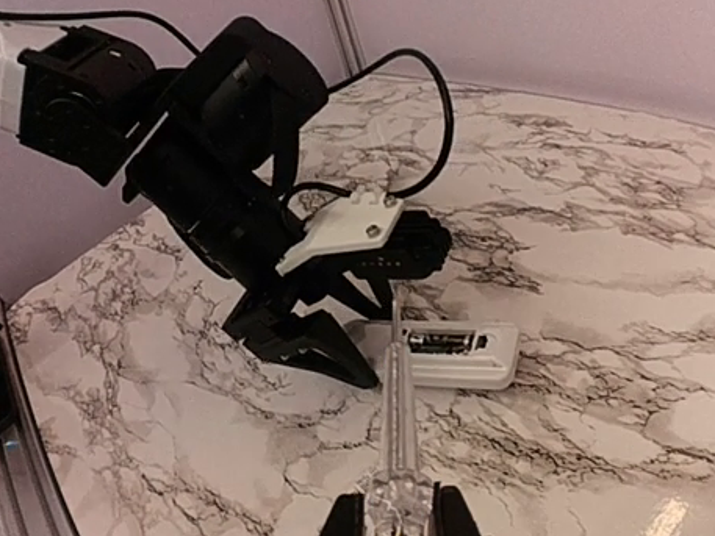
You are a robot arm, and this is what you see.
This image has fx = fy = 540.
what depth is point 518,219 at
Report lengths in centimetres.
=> Maybe 47.8 cm.
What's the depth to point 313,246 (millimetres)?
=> Its depth is about 295 mm.
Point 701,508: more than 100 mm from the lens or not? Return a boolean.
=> True
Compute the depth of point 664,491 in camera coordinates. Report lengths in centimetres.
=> Looks like 25.3 cm.
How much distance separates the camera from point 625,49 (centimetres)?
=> 56.3 cm, roughly.
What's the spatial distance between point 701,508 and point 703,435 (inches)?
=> That's roughly 1.9 in.
